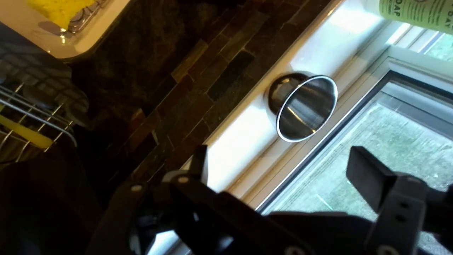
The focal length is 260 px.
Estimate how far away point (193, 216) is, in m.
0.10
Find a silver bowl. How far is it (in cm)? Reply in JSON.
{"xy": [293, 110], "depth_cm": 36.3}
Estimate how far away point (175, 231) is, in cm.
11.6
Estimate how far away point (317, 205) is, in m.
0.41
